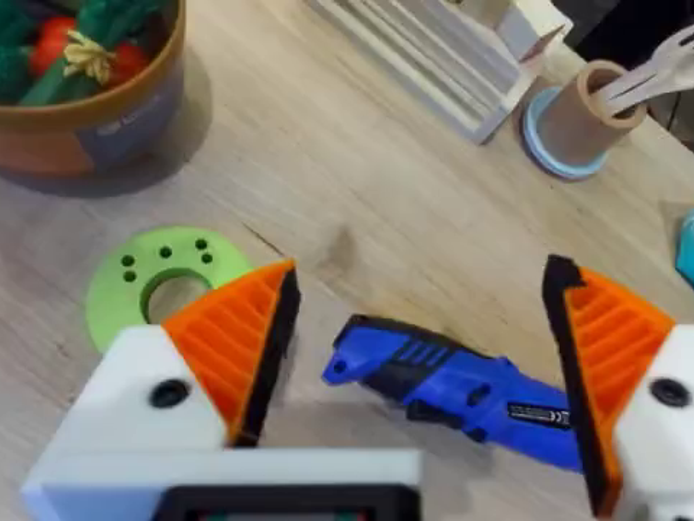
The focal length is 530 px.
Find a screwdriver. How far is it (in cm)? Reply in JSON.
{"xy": [456, 391], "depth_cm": 30.7}
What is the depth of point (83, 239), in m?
0.298
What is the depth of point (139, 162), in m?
0.320
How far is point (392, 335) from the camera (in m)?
0.309
